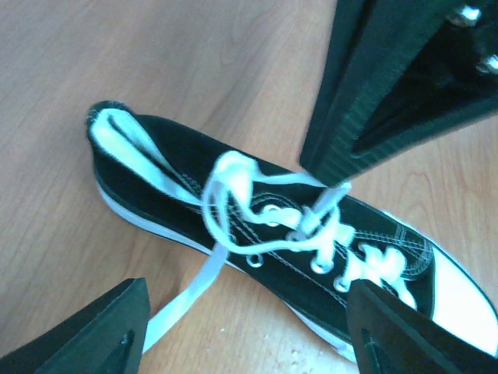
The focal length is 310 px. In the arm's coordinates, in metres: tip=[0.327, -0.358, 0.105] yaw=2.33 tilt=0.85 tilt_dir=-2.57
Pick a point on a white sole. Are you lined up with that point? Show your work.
White sole: pixel (341, 347)
Where the gripper would land if lowered vertically: (216, 306)
Gap right in the image ≈ 0.068 m
Gap up in the image ≈ -0.021 m
Image right, in the arm's axes = (cos(yaw), sin(yaw)) = (cos(2.33), sin(2.33)) = (-0.688, 0.725)
Image up, in the arm's axes = (-sin(yaw), cos(yaw)) = (-0.725, -0.688)
Move = gap right × image right + gap up × image up = 0.068 × (-0.688, 0.725) + (-0.021) × (-0.725, -0.688) = (-0.032, 0.064) m
Goal = tip + move = (0.327, -0.358) + (-0.032, 0.064) = (0.295, -0.294) m
Distance to move = √((-0.032)² + 0.064²) = 0.072 m
Lined up (within 0.02 m)? 0.072 ≥ 0.02, so no
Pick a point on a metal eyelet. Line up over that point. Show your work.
Metal eyelet: pixel (319, 268)
Where the gripper would land if lowered vertically: (216, 306)
Gap right in the image ≈ 0.043 m
Gap up in the image ≈ 0.016 m
Image right, in the arm's axes = (cos(yaw), sin(yaw)) = (cos(2.33), sin(2.33)) = (-0.688, 0.725)
Image up, in the arm's axes = (-sin(yaw), cos(yaw)) = (-0.725, -0.688)
Move = gap right × image right + gap up × image up = 0.043 × (-0.688, 0.725) + 0.016 × (-0.725, -0.688) = (-0.041, 0.020) m
Goal = tip + move = (0.327, -0.358) + (-0.041, 0.020) = (0.286, -0.338) m
Distance to move = √((-0.041)² + 0.020²) = 0.046 m
Lined up before moving (within 0.02 m)? 0.046 ≥ 0.02, so no
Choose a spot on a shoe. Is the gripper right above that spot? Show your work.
Shoe: pixel (261, 218)
Where the gripper would land if lowered vertically: (216, 306)
Gap right in the image ≈ 0.012 m
Gap up in the image ≈ 0.034 m
Image right, in the arm's axes = (cos(yaw), sin(yaw)) = (cos(2.33), sin(2.33)) = (-0.688, 0.725)
Image up, in the arm's axes = (-sin(yaw), cos(yaw)) = (-0.725, -0.688)
Move = gap right × image right + gap up × image up = 0.012 × (-0.688, 0.725) + 0.034 × (-0.725, -0.688) = (-0.033, -0.015) m
Goal = tip + move = (0.327, -0.358) + (-0.033, -0.015) = (0.294, -0.373) m
Distance to move = √((-0.033)² + (-0.015)²) = 0.036 m
Lined up (within 0.02 m)? 0.036 ≥ 0.02, so no
